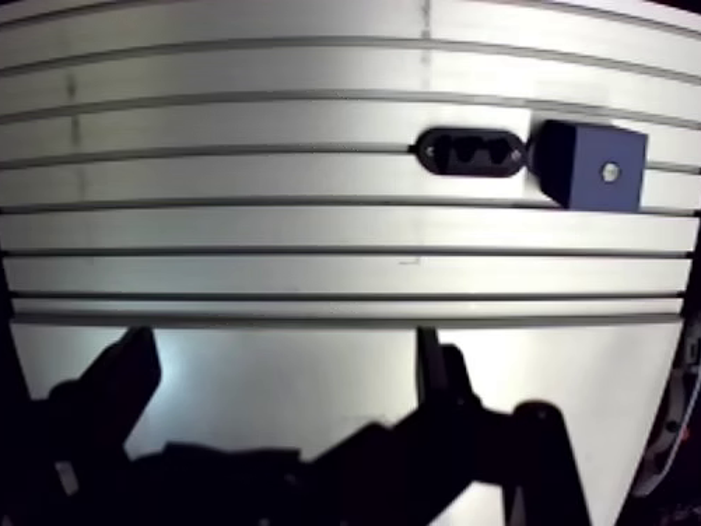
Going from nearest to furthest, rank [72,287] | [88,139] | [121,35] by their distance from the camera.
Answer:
[121,35] → [88,139] → [72,287]

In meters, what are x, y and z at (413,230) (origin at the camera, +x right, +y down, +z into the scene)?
(0.061, -0.032, 0.518)

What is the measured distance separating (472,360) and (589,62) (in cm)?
33.5

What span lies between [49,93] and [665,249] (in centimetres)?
67.9

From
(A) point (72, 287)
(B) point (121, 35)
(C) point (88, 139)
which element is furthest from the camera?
(A) point (72, 287)

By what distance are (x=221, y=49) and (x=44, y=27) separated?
19.5cm

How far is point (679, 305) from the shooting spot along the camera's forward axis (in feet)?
1.808

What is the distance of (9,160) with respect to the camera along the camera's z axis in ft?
1.598

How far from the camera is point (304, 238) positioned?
20.43 inches

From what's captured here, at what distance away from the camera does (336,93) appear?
47.7cm

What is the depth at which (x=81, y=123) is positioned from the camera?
47.4 cm

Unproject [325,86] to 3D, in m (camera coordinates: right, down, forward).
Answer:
(-0.024, -0.161, 0.469)

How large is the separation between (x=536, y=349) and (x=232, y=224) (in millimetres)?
346

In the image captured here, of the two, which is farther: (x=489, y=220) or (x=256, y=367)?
(x=256, y=367)

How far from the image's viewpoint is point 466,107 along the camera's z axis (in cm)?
47.7

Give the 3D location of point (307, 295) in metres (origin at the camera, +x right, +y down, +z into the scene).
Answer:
(-0.044, 0.033, 0.543)

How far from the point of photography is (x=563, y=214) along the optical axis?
51.4 centimetres

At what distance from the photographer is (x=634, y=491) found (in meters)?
0.648

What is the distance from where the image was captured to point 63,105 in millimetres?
469

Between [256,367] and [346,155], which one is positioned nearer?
[346,155]

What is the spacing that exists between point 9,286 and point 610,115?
2.243 ft

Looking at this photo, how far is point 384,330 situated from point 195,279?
19.9cm
